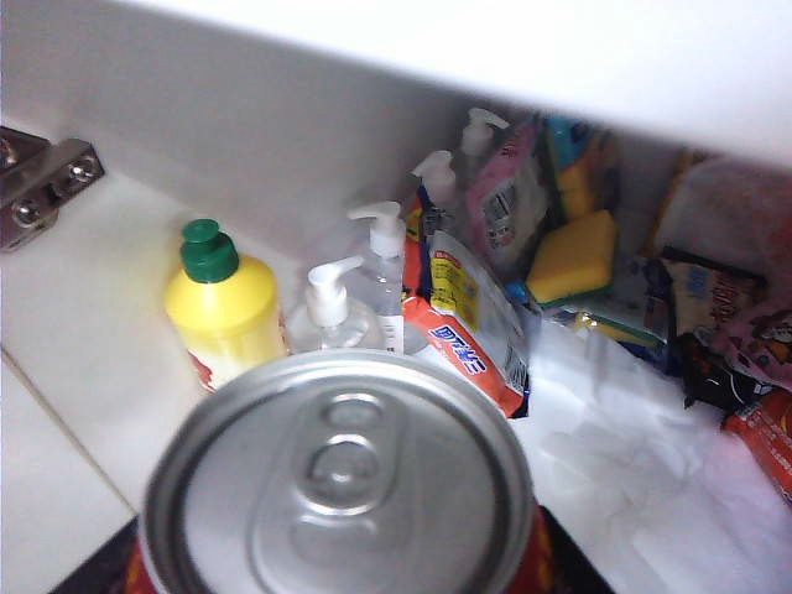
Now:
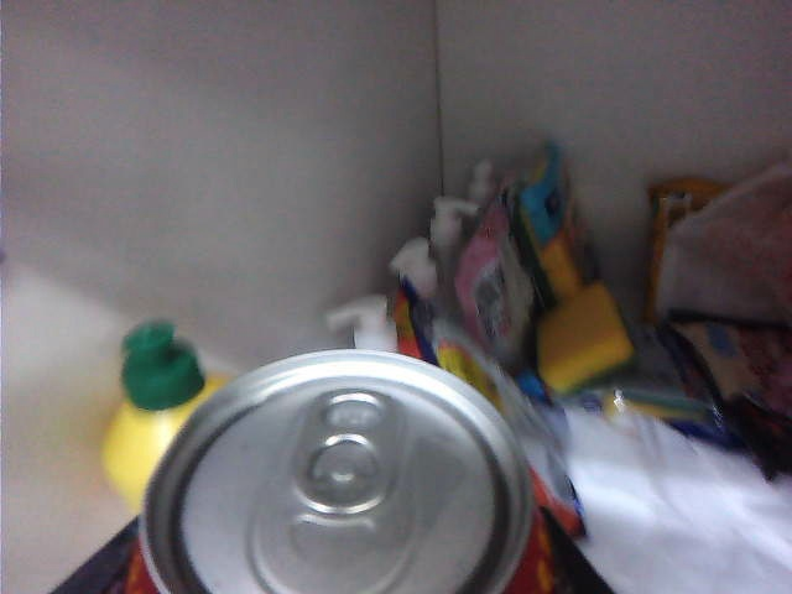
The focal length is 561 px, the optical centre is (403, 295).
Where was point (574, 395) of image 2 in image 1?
[552, 306]
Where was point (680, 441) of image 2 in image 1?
[626, 360]
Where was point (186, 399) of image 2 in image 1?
[225, 277]
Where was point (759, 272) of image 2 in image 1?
[754, 226]
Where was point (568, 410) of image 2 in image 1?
[544, 318]
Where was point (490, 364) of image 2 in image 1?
[479, 274]
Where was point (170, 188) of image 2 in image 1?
[225, 109]
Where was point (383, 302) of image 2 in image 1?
[397, 209]
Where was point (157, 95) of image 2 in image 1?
[220, 34]
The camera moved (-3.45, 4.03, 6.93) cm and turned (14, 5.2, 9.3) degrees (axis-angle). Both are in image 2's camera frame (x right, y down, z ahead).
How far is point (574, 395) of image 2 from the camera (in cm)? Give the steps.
In image 1: (552, 306)
Lens distortion: small
Corrected for the turn = (552, 306) rotated by (-14, -5.2, -9.3) degrees = (513, 424)
Disparity in x = 513 - 574 = -61 px
Pixels from centre = 513 - 403 = 110 px
Depth = (focal length · move right - pixels from centre · move ahead) / disparity = (561 · (-3.45) - 110 · 6.93) / (-61) = (-1935.45 - 762.3) / (-61) = -2697.75 / (-61) = 44.2 cm
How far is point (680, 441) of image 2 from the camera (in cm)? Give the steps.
In image 1: (626, 360)
Lens distortion: small
Corrected for the turn = (626, 360) rotated by (-14, -5.2, -9.3) degrees = (598, 466)
Disparity in x = 598 - 680 = -82 px
Pixels from centre = 598 - 403 = 195 px
Depth = (focal length · move right - pixels from centre · move ahead) / disparity = (561 · (-3.45) - 195 · 6.93) / (-82) = (-1935.45 - 1351.35) / (-82) = -3286.8 / (-82) = 40.1 cm
